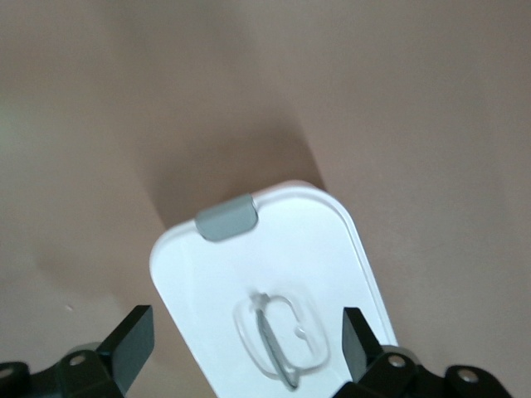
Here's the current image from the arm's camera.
what's the forward distance to the lid from the fingertips along the tool axis
Answer in centimeters. 18.4
gripper axis vs the lid: inside 1.5cm? Yes or no? no
